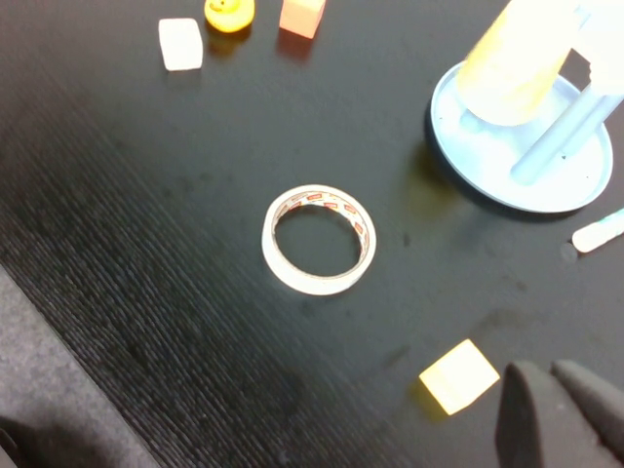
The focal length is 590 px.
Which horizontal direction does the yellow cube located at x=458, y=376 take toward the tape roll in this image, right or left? left
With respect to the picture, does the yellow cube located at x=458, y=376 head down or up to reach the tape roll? up
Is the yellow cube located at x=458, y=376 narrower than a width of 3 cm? no
